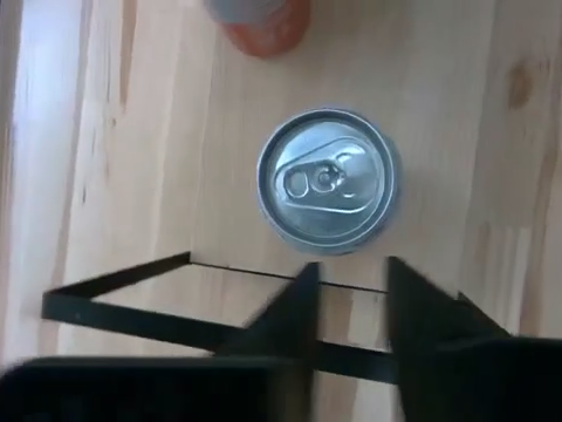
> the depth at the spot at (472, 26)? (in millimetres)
That's 252 mm.
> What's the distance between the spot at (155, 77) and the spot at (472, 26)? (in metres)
The distance is about 0.263 m.
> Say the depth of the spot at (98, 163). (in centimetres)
36.0 cm, roughly.
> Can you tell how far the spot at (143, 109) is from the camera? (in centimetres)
Roughly 35.0 cm from the viewpoint.
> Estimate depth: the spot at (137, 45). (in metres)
It's about 0.351 m away.
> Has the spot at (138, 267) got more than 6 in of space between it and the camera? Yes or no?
Yes.
